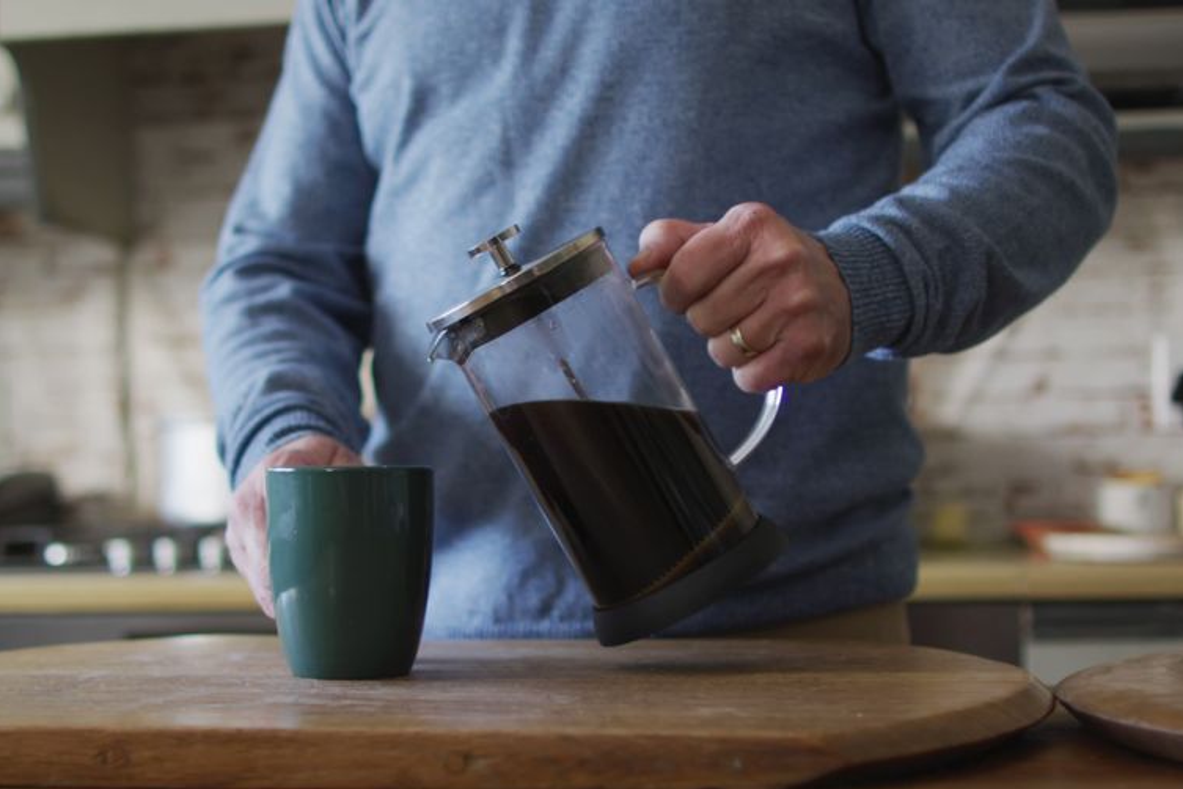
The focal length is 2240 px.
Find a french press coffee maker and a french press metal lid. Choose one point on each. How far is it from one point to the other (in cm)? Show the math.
French press coffee maker: at (610, 434), depth ≈ 113.4 cm
French press metal lid: at (517, 291), depth ≈ 108.5 cm
Difference in the image plane ≈ 8.3 cm
Depth difference = 113.4 - 108.5 = 4.9 cm
Straight-line distance = √(difference in the image plane² + depth difference²) = √(8.3² + 4.9²) = 9.6 cm
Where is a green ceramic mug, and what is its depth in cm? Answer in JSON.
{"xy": [351, 568], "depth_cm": 116.8}
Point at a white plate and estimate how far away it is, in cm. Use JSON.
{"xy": [1171, 547], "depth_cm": 219.4}
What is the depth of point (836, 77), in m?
1.408
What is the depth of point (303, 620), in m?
1.168
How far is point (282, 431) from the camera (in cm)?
139.3
